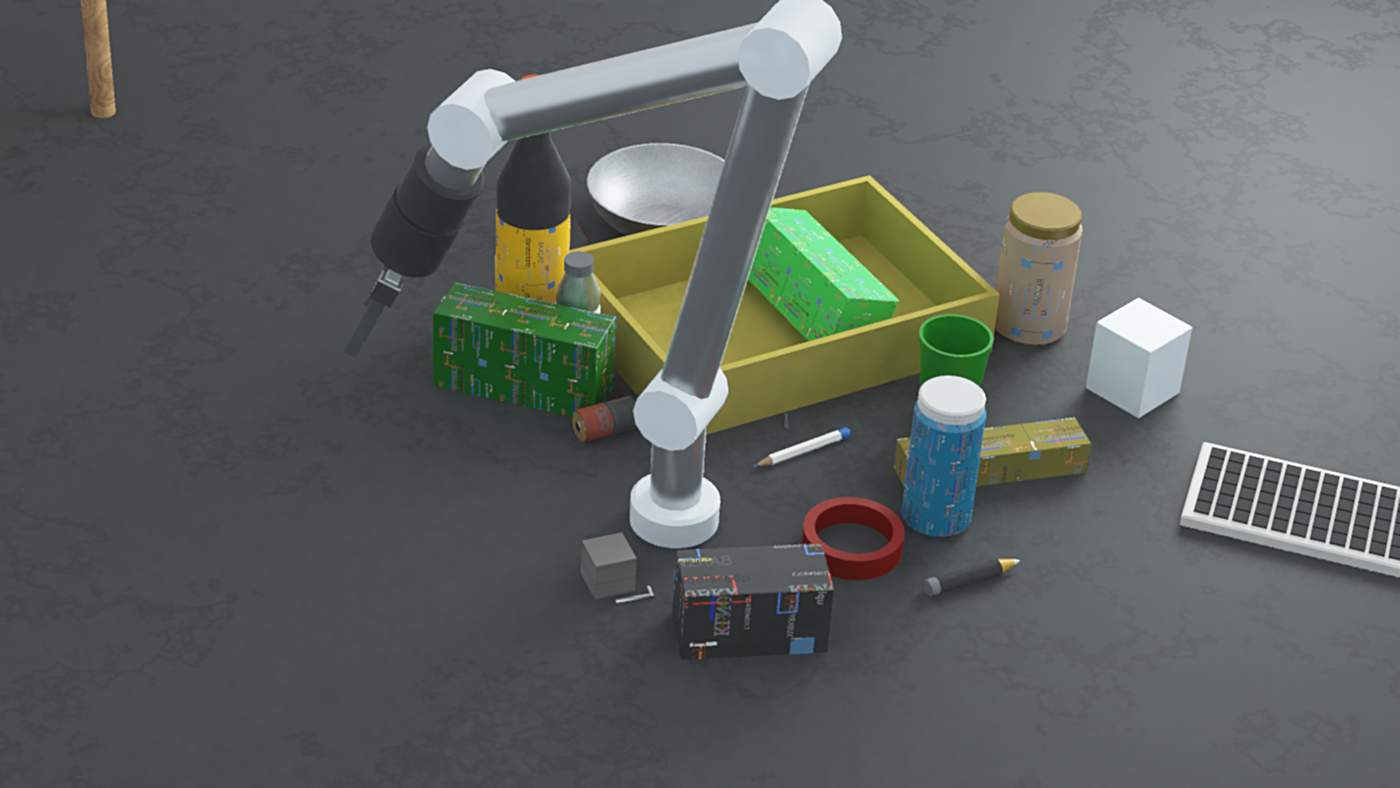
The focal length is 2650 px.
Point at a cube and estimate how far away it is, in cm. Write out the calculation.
Location: (608, 565)
Endpoints: (602, 536), (614, 594)
Apparent size = √((614 − 602)² + (594 − 536)²) = 59 px
True size ≈ 5.5 cm
Distance from the camera = focal length × true size / apparent size = 2650 × 5.5 / 59 = 247.0 cm
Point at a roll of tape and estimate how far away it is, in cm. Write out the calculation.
Location: (860, 516)
Endpoints: (803, 533), (902, 543)
Apparent size = √((902 − 803)² + (543 − 533)²) = 100 px
True size ≈ 9.4 cm
Distance from the camera = focal length × true size / apparent size = 2650 × 9.4 / 100 = 249.1 cm
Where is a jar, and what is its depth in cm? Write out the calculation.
Location: (1037, 268)
Endpoints: (1025, 344), (1048, 193)
Apparent size = √((1048 − 1025)² + (344 − 193)²) = 153 px
True size ≈ 16.4 cm
Distance from the camera = focal length × true size / apparent size = 2650 × 16.4 / 153 = 284.1 cm
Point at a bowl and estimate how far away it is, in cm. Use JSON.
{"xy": [654, 186], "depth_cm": 304.3}
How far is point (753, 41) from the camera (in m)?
2.20
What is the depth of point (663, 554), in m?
2.53
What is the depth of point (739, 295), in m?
2.38
